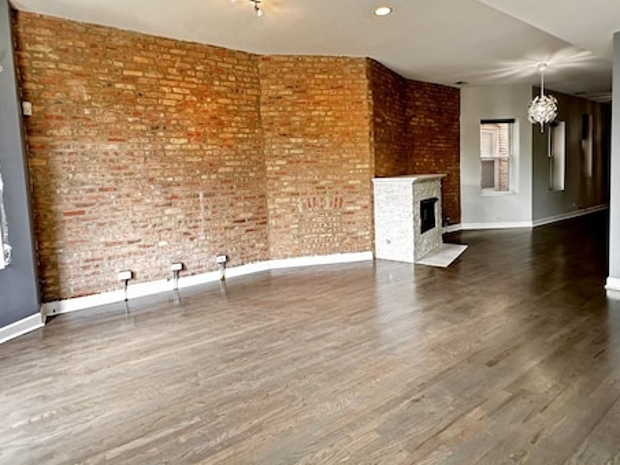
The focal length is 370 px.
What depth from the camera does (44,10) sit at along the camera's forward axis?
10.9 feet

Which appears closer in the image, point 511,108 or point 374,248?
point 374,248

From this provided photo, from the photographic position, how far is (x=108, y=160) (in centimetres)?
392

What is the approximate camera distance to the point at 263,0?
320cm

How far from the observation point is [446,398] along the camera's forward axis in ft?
7.04

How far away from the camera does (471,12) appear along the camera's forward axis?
11.5 ft

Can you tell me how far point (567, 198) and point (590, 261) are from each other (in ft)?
14.5

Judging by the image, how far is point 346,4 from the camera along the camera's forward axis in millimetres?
3303

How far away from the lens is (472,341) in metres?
2.81

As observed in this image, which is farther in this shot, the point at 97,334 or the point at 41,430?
the point at 97,334

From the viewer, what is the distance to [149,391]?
7.80ft

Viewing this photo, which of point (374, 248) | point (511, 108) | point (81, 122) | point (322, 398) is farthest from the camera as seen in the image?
point (511, 108)

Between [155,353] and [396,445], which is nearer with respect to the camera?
[396,445]

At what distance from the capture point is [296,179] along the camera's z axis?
5.21m

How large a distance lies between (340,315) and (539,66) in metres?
5.27

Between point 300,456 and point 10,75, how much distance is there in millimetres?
3865

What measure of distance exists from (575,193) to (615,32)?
6.36 meters

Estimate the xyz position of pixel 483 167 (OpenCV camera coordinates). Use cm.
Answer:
(384, -146, 795)

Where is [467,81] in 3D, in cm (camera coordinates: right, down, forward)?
(299, -288, 669)

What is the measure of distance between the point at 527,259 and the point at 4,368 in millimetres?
5781

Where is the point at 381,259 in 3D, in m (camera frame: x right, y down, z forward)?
(1.07, 0.37, 5.53)

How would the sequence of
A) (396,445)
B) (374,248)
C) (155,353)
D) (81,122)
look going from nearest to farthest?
(396,445) → (155,353) → (81,122) → (374,248)

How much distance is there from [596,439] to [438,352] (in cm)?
98
